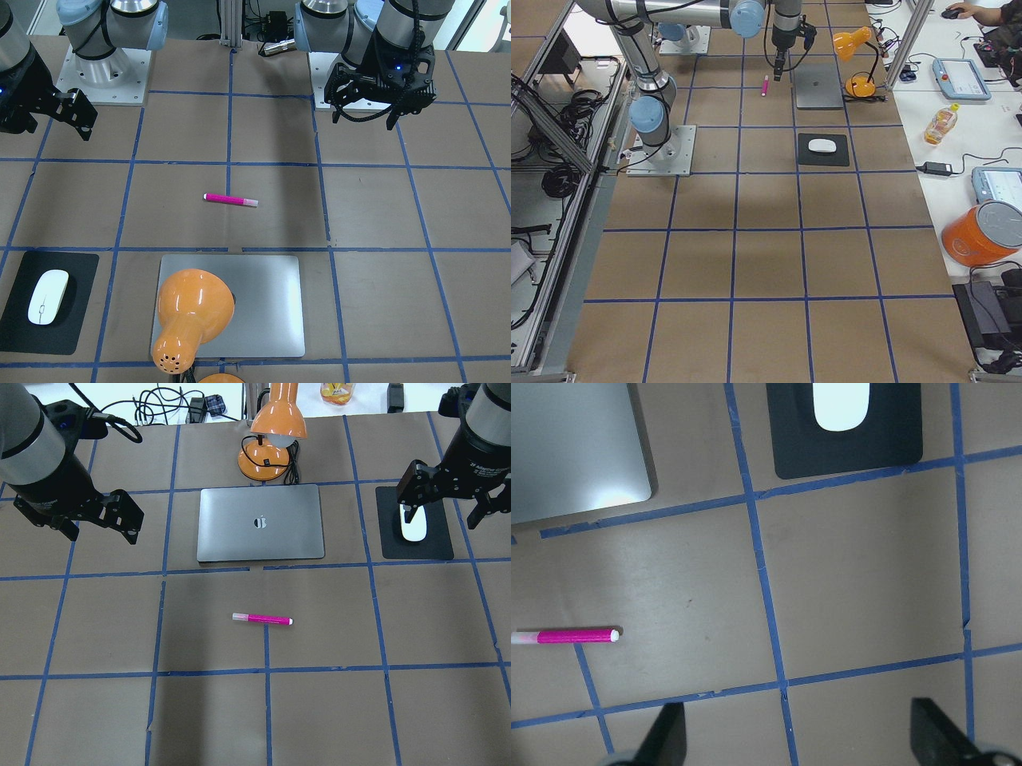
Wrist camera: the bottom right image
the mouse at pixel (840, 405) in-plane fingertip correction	Right 6.2cm, then up 20.7cm.
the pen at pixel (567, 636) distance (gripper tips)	39.0cm.
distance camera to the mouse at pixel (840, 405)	38.4cm.
